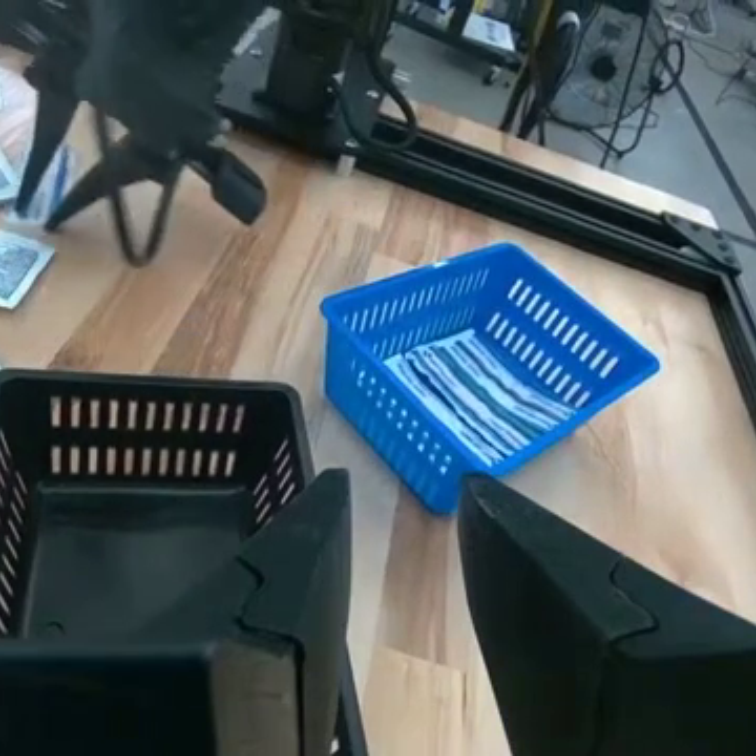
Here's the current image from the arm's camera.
Q1. sideways move needed to align with the blue basket at x=486, y=389 in m?
A1. 0.071 metres to the right.

